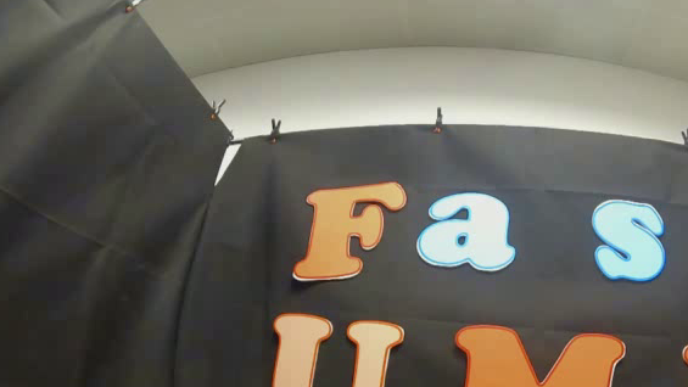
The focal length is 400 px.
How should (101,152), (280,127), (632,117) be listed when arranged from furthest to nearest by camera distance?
1. (632,117)
2. (280,127)
3. (101,152)

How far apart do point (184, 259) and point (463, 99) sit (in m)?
1.713

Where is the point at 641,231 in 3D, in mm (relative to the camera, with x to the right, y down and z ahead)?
(626, 49, 644)

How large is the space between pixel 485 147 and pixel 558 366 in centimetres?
62.9

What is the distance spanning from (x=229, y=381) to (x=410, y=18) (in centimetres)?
240.5

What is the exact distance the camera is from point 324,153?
1118 millimetres

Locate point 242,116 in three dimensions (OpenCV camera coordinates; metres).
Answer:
(-0.663, -0.604, 2.451)

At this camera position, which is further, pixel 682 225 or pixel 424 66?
pixel 424 66

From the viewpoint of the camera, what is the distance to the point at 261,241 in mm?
969

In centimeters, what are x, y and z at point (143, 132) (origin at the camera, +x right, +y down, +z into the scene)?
(-51.5, -21.3, 89.6)

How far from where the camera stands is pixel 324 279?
825 mm

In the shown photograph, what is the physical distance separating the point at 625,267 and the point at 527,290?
22.2 cm

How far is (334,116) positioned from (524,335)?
1.821 m

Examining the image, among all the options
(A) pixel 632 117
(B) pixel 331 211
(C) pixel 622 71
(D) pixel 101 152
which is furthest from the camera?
(C) pixel 622 71

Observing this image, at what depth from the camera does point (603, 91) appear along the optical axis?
72.12 inches

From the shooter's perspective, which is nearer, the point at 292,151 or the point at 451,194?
the point at 451,194

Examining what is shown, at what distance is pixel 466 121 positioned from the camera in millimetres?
1097

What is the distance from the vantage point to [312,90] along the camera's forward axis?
2.417 meters

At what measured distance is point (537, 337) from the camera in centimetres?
59.0

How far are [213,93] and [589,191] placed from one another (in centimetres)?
270.9

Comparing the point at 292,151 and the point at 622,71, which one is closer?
the point at 292,151

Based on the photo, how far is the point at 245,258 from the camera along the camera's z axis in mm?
938

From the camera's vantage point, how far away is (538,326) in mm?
602
